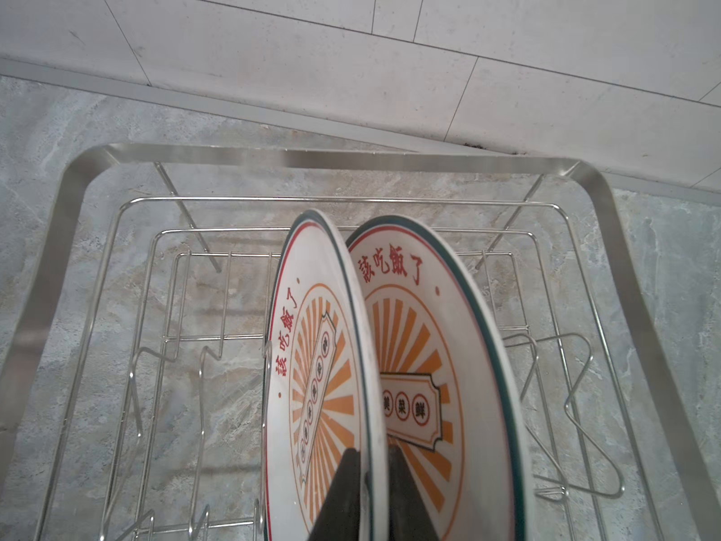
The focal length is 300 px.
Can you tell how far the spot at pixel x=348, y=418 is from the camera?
about 11.8 cm

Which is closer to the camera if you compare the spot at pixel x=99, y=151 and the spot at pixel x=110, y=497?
the spot at pixel x=99, y=151

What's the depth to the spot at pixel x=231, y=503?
about 20.4 cm

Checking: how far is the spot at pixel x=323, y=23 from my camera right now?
about 27.9 cm

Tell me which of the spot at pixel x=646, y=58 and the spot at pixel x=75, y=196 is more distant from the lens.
the spot at pixel x=646, y=58

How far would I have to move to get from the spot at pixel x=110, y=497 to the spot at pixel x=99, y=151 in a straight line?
about 20.9 cm

